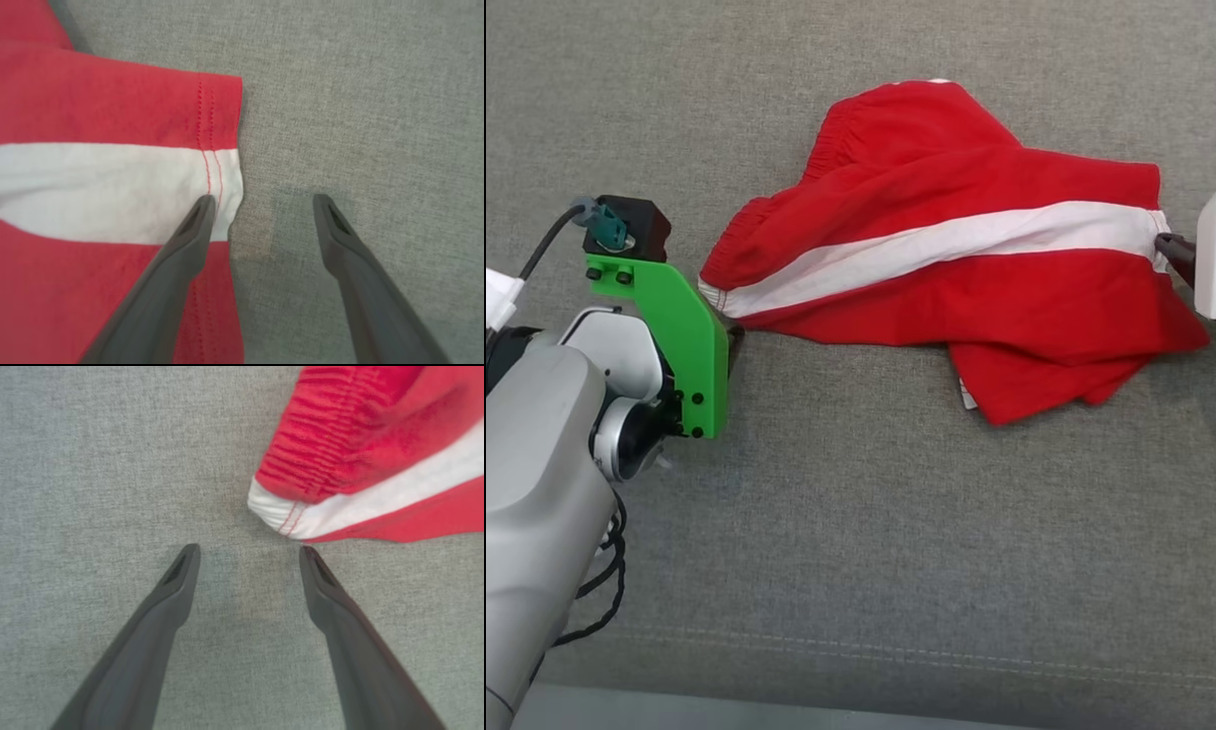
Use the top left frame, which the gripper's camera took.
**Question:** Estimate depth: pixel (185, 28). Report lengths in cm. Return JSON.
**Answer:** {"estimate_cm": 13.0}

**Question:** does the camera sit more than 4 cm from pixel (475, 266)
Return JSON.
**Answer:** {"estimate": true}

**Question:** From the camera, how far is pixel (393, 125) in cm? Return JSON.
**Answer:** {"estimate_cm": 10.9}

**Question:** Can you tell how far pixel (441, 305) is from the camera in cm? Return JSON.
**Answer:** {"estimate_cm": 10.2}

**Question:** Next, the distance between pixel (388, 25) and pixel (441, 305). Report lengths in cm. Return JSON.
**Answer:** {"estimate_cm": 13.1}

**Question:** depth of pixel (436, 204)
Report lengths in cm. Return JSON.
**Answer:** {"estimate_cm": 10.4}

**Question:** the depth at pixel (196, 161) in cm? Return JSON.
**Answer:** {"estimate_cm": 10.5}

